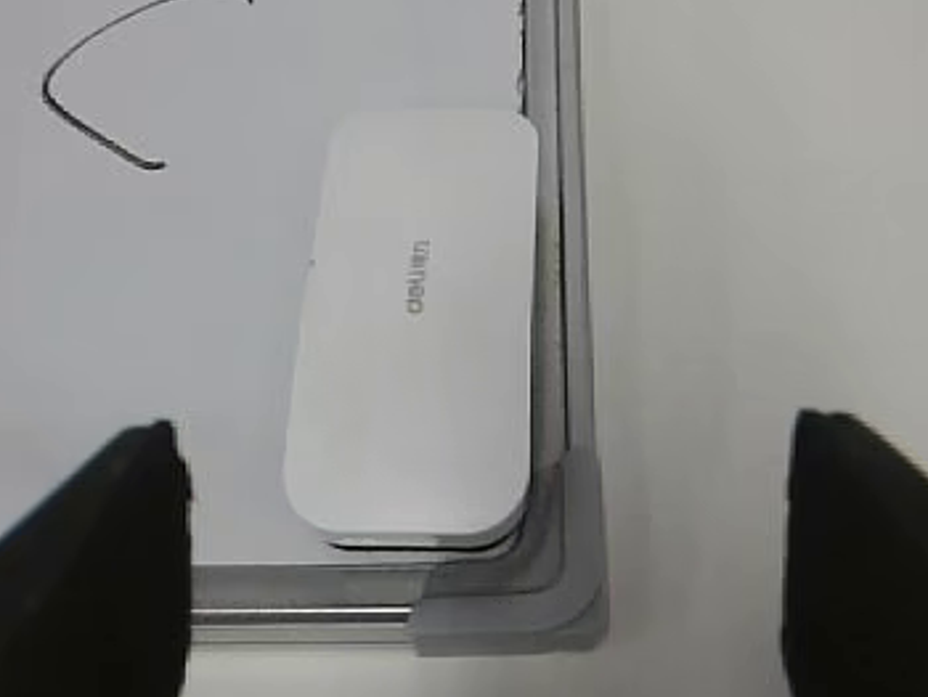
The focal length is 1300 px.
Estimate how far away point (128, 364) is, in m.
0.372
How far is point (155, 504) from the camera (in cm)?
10.8
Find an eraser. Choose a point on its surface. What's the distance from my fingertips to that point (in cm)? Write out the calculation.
Where the fingertips would meet: at (481, 505), depth ≈ 12.1 cm
Eraser: at (414, 321), depth ≈ 34.9 cm
Ahead = object depth − fingertip depth = 34.9 − 12.1 = 22.8 cm
Right of the fingertips ≈ -2.0 cm
Down from the fingertips ≈ -0.1 cm
Straight-line distance = √(ahead² + right² + down²) = √(22.8² + (-2.0)² + (-0.1)²) = 22.9 cm
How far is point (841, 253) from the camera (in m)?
0.386
